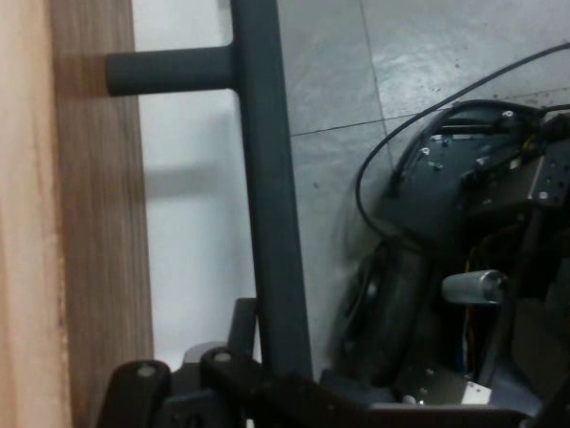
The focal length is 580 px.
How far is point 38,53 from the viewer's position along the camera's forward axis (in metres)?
0.11

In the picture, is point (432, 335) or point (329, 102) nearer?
point (432, 335)

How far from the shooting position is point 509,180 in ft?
1.92

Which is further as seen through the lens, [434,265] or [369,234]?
[369,234]

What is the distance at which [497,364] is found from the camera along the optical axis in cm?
53.1

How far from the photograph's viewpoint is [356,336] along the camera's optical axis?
684 millimetres

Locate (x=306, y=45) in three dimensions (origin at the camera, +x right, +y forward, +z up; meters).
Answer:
(0.032, 0.836, 0.244)

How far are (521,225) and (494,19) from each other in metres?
0.42

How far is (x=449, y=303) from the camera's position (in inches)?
26.03

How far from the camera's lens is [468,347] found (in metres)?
0.62

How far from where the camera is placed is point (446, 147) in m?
0.67

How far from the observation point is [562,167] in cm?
51.3

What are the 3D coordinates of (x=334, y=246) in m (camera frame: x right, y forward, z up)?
(0.069, 0.803, -0.045)

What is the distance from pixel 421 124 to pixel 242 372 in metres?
0.75

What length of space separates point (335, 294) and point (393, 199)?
18.2 centimetres

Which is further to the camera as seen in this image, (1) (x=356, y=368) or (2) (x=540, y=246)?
(1) (x=356, y=368)

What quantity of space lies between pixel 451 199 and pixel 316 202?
0.661 feet

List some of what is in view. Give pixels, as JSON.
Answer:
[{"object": "handle", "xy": [272, 219]}]
